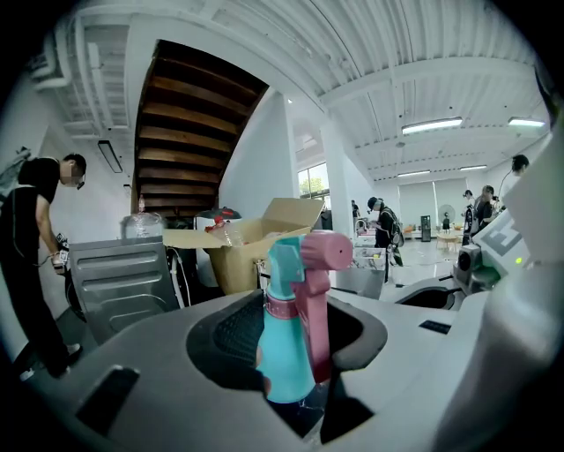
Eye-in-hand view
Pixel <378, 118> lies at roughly 5.6 feet from the camera.
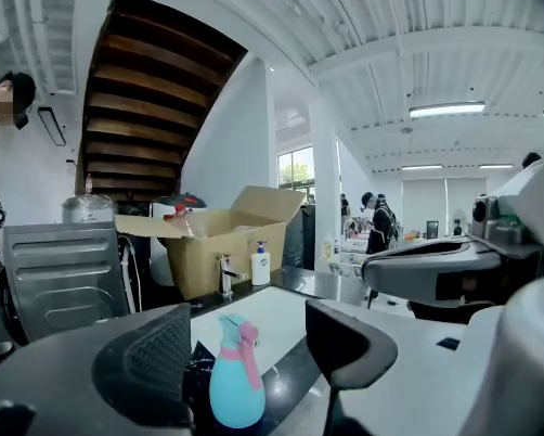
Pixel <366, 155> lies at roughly 14.3 feet from the camera.
